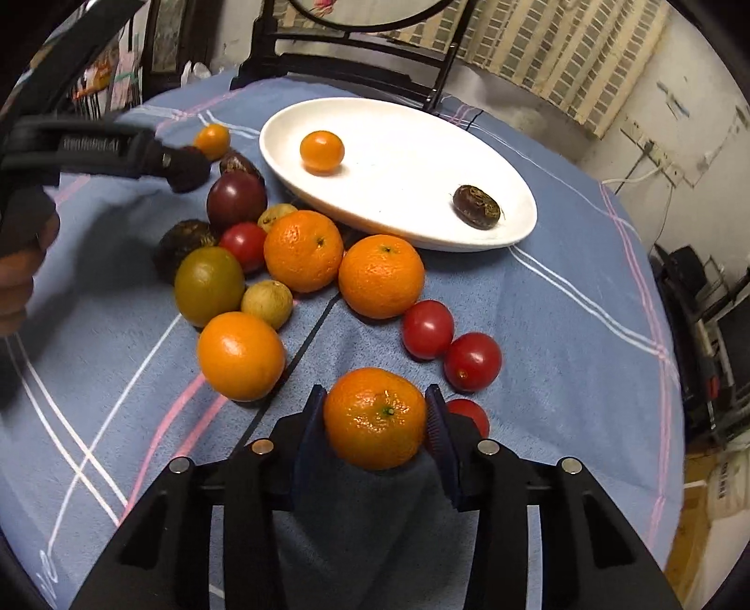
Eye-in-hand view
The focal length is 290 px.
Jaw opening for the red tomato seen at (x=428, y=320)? around 2.6 centimetres
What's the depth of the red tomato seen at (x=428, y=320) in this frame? around 14.1 centimetres
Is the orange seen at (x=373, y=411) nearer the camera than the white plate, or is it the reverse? the orange
